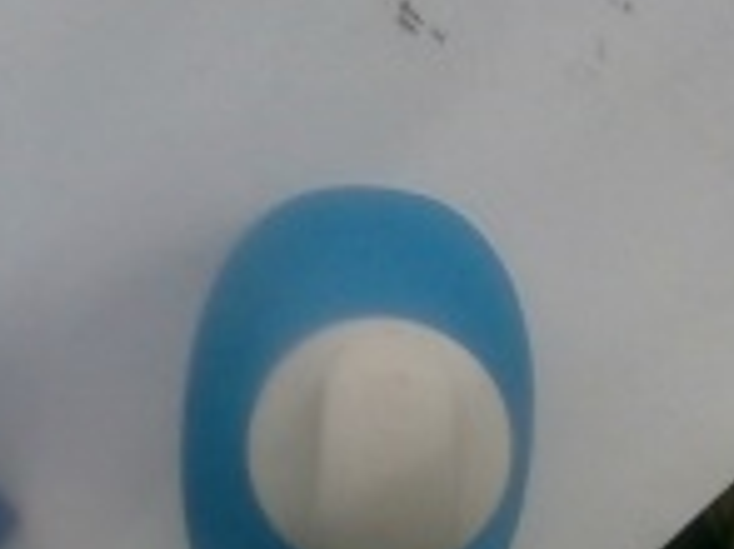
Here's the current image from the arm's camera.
1. am i right that the bottle seen at 362,436 is further from camera than the spot at pixel 22,291
Nope
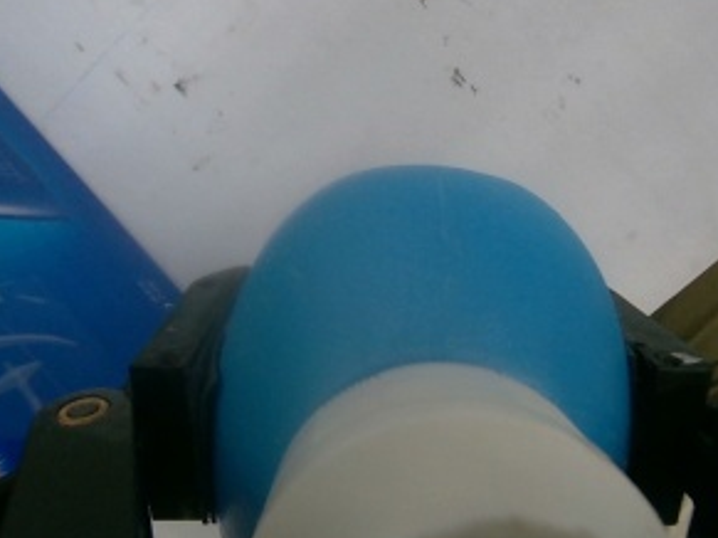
2. am i right that the spot at pixel 141,50 is further from camera than the spot at pixel 689,378
Yep
